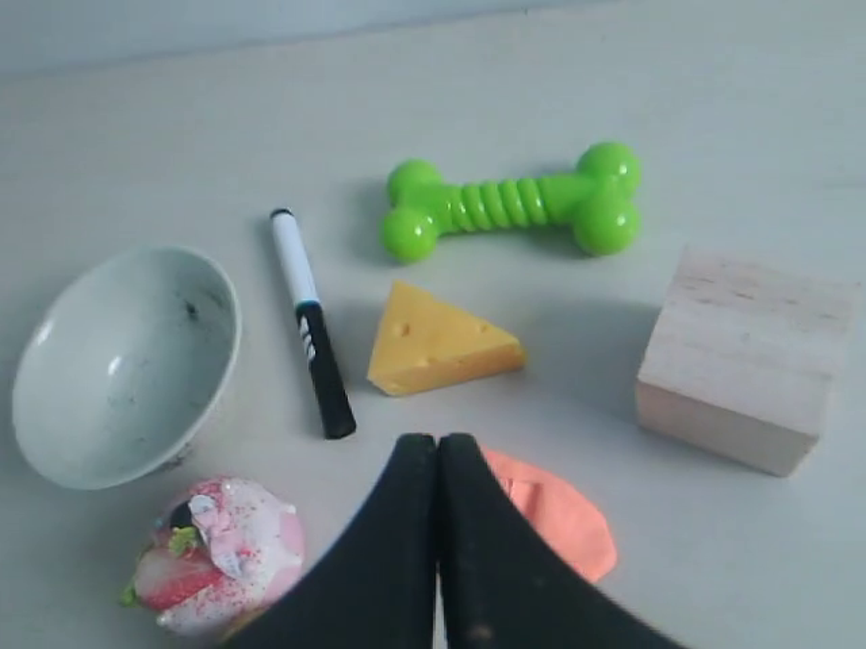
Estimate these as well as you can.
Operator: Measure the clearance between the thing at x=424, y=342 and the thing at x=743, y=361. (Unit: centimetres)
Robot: 5.7 cm
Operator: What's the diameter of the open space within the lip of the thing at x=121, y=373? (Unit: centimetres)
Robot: 12.0 cm
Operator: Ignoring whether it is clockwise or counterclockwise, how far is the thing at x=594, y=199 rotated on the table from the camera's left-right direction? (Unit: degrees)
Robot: 7 deg
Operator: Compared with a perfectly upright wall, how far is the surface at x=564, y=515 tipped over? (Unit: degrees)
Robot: 85 deg
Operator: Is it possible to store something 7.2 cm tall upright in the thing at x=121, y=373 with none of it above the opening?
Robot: No
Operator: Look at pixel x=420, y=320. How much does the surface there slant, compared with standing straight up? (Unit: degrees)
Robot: 88 deg
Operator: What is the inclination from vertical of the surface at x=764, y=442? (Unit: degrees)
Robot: 2 deg
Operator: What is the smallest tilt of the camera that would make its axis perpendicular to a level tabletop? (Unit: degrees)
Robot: 29 deg
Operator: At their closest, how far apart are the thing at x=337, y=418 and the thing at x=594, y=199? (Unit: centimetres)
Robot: 4.6 cm
